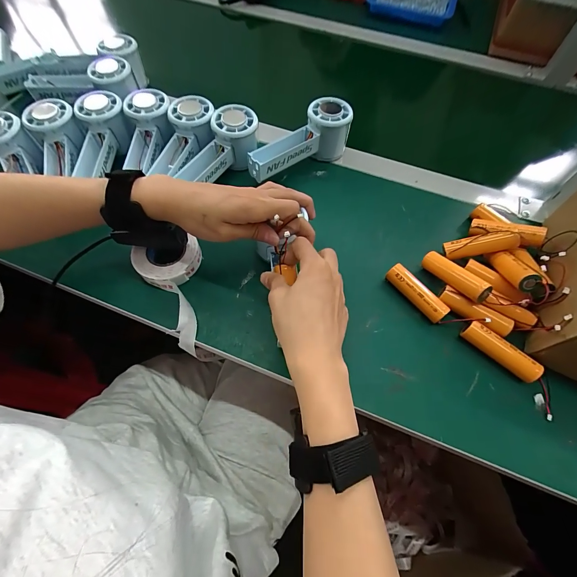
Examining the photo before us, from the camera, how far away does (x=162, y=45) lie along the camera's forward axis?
33.78 inches

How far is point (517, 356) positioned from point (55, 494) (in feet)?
1.21

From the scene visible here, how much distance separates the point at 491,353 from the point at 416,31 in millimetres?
686

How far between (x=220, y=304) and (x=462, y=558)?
738 mm

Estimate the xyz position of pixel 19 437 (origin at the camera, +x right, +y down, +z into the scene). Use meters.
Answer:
(-0.164, 0.091, 0.186)

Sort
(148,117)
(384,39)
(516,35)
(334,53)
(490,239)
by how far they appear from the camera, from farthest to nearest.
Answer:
(334,53) > (384,39) > (516,35) > (148,117) > (490,239)

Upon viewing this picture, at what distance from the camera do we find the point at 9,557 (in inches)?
5.41

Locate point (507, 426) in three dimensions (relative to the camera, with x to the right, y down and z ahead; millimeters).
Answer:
(201, 126, 281)

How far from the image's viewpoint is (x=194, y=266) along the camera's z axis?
337 mm

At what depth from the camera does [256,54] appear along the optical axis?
776 mm

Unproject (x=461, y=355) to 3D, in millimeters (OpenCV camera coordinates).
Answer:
(175, 67, 310)

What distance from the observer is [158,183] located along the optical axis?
276mm

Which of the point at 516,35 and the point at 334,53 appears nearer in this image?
the point at 516,35

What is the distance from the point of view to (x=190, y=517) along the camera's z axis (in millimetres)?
285

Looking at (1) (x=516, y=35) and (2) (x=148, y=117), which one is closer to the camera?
(2) (x=148, y=117)

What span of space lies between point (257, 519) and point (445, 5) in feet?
3.15

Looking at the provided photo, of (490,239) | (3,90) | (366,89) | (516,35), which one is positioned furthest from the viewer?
(366,89)

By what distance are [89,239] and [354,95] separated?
82.6cm

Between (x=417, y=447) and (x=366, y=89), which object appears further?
(x=366, y=89)

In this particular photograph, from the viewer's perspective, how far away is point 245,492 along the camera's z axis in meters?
0.39

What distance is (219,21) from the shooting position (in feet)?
2.17

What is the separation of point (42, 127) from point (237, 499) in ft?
1.66

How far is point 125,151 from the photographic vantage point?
418 mm
